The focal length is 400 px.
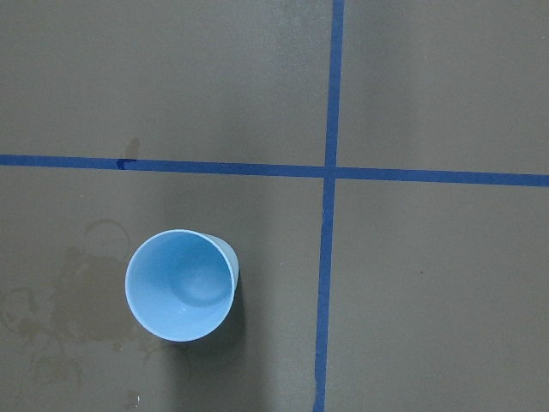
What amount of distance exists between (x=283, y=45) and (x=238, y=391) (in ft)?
1.017

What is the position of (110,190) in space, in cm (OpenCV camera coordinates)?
(-15.0, -1.3, 36.1)

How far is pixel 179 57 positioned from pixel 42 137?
0.147m

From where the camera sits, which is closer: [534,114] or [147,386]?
[534,114]

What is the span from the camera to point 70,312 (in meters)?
0.363

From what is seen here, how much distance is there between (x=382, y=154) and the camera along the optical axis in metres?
0.344

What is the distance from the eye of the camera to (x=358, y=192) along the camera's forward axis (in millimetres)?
345

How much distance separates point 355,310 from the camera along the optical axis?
1.134ft

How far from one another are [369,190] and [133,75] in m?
0.235

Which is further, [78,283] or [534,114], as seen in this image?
[78,283]

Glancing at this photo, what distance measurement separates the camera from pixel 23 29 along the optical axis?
1.202 ft

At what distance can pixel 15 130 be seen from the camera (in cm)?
36.7

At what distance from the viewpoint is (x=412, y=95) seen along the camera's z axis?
34.2cm

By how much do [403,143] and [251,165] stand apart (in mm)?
133

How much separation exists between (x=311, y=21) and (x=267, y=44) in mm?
44

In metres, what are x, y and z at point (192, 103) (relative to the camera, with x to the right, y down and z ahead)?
(-0.074, -0.091, 0.355)

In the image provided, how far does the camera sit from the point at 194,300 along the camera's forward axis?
0.347m

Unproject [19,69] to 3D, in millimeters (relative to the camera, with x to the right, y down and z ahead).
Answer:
(-238, -126, 367)

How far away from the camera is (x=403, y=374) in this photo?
0.343 meters
